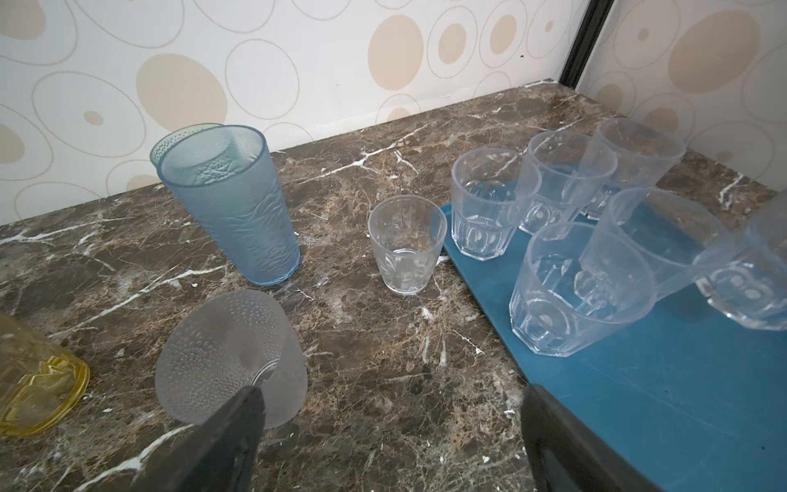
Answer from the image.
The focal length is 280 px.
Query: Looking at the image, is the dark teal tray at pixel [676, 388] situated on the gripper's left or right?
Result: right
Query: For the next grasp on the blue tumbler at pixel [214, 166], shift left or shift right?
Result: left
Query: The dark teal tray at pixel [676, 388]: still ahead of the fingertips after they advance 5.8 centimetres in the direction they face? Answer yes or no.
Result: yes
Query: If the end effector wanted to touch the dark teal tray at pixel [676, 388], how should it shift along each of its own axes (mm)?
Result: 241 to the right, 118 down and 93 forward
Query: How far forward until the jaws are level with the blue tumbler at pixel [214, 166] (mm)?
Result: 198
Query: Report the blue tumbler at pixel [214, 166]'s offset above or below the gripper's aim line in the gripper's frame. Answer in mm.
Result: 32 up
